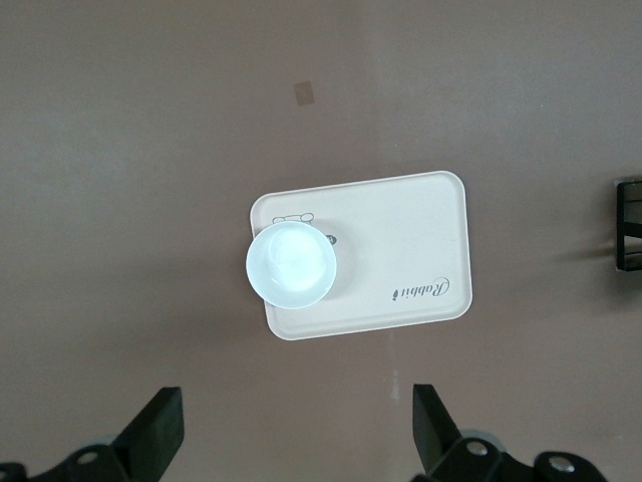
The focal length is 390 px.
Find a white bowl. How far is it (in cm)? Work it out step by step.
Location: (291, 264)
Endpoints: (246, 265), (336, 265)
Apparent size = 336 - 246 = 90 px
Actual size ≈ 12.0 cm
Distance = focal length · actual size / apparent size = 390 · 12.0 / 90 = 52.0 cm
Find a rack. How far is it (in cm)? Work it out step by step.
Location: (627, 223)
Endpoints: (628, 178), (628, 271)
Apparent size = 271 - 178 = 93 px
Actual size ≈ 13.6 cm
Distance = focal length · actual size / apparent size = 390 · 13.6 / 93 = 57.0 cm
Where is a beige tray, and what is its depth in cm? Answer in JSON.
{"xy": [401, 231], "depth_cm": 56.5}
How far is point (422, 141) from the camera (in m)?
0.54
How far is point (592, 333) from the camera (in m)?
0.59
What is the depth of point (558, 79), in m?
0.53
